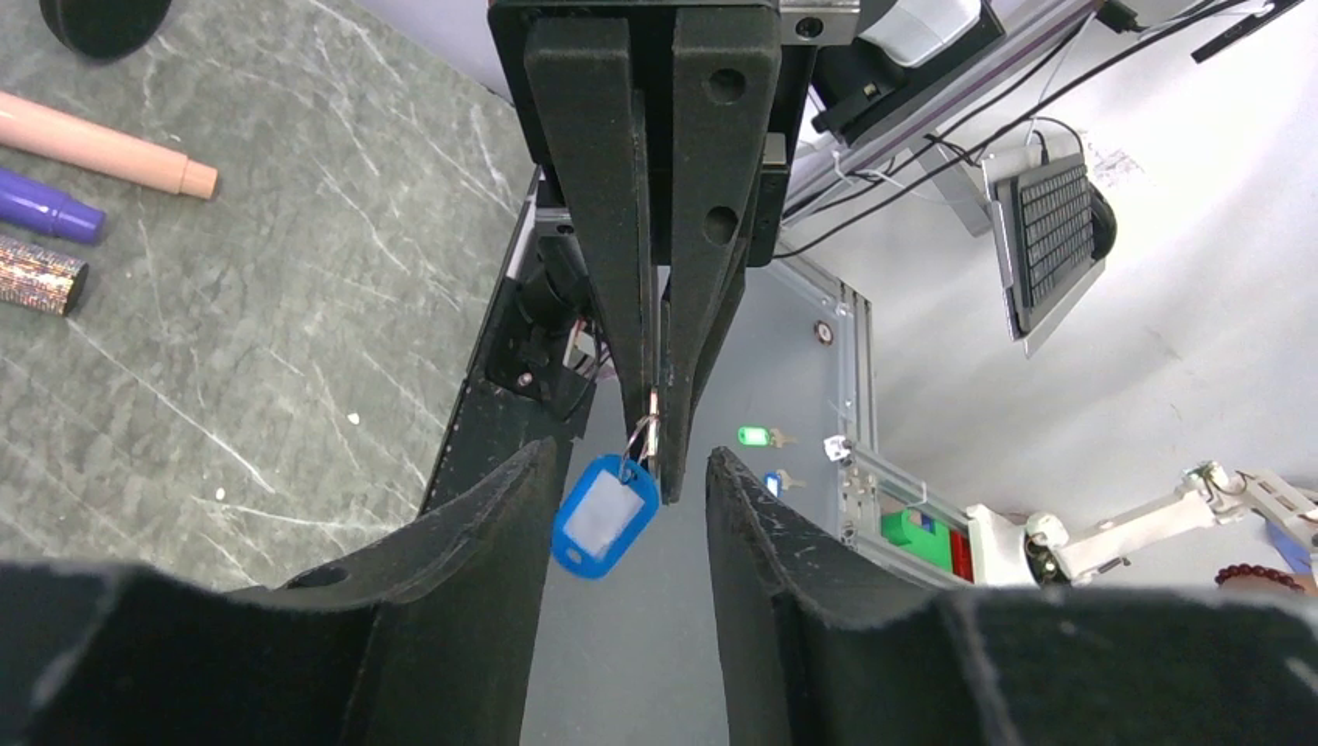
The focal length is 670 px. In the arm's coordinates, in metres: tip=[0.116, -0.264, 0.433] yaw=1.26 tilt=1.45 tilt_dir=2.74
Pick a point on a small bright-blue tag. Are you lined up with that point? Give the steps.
Small bright-blue tag: at (611, 505)
Where the gripper would land, going straight down: (282, 658)
Offset right in the image ~ 0.015 m
Offset up in the image ~ 0.000 m
Image right, in the arm's axes = (cos(yaw), sin(yaw)) = (cos(1.26), sin(1.26)) = (0.306, 0.952)
Image up, in the arm's axes = (-sin(yaw), cos(yaw)) = (-0.952, 0.306)
Move = offset right * image right + offset up * image up = 0.015 * (0.306, 0.952) + 0.000 * (-0.952, 0.306) = (0.005, 0.014) m
Target = tip + move = (0.116, -0.264) + (0.005, 0.014) = (0.121, -0.250) m
Length of the move = sqrt(0.005**2 + 0.014**2) = 0.015 m
Lined up (within 0.02 m)? 0.015 < 0.02, so yes
